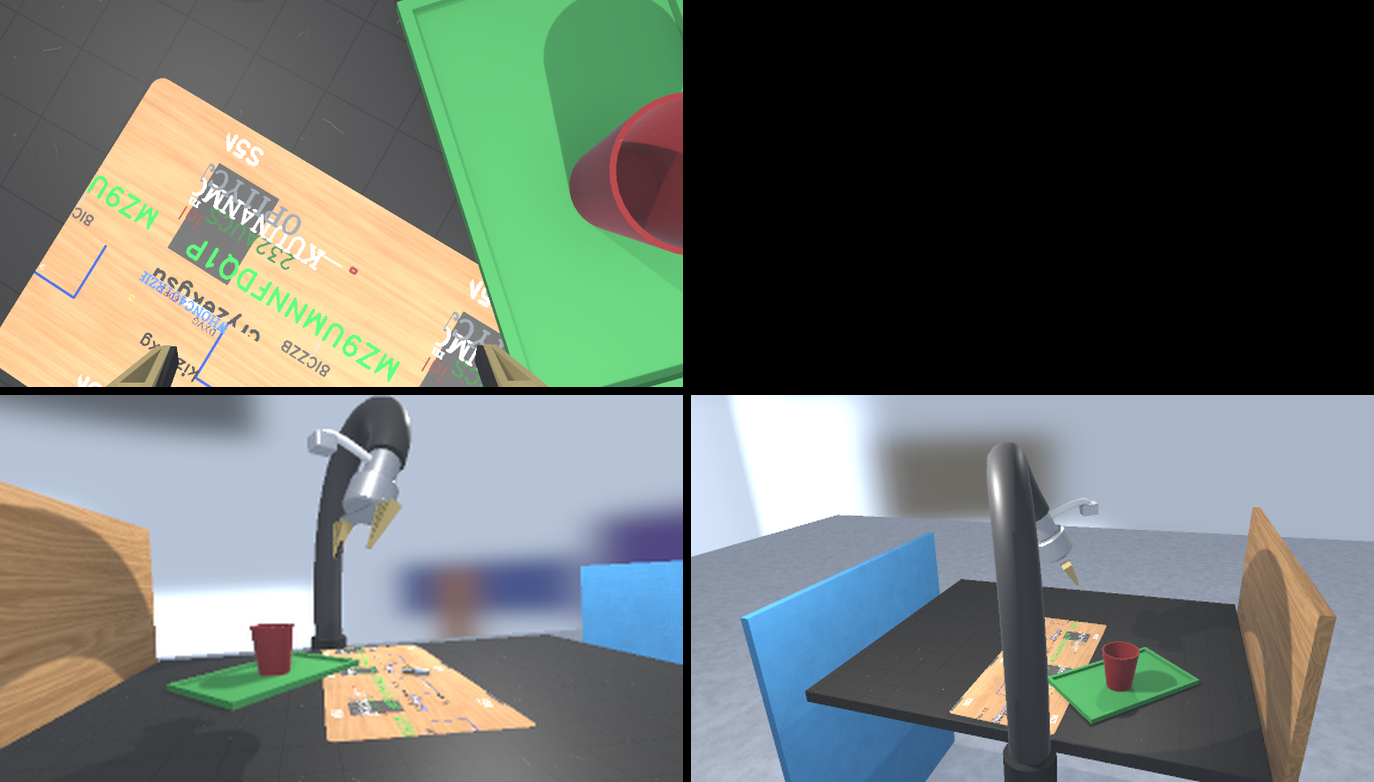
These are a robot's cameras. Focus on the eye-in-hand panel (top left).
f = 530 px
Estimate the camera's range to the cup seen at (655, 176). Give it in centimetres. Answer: 32.4
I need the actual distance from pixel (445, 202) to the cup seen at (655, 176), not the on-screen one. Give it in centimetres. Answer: 12.7
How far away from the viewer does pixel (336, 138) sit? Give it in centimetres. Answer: 34.4
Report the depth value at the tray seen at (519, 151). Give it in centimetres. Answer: 33.4
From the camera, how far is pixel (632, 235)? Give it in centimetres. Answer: 26.1
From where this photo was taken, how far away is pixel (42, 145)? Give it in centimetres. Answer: 35.5
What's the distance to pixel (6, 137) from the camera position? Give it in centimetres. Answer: 35.7
